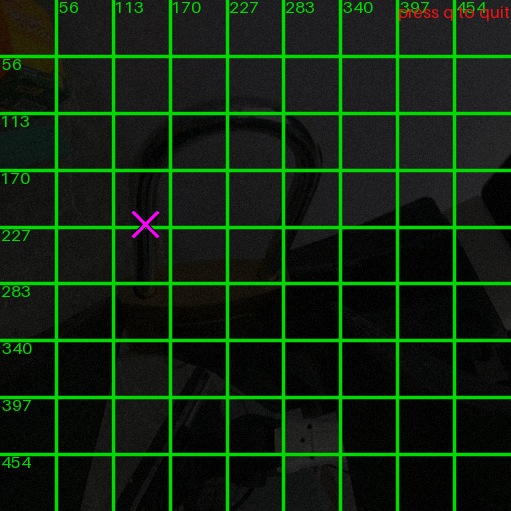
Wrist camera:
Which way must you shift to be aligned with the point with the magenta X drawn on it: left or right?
left
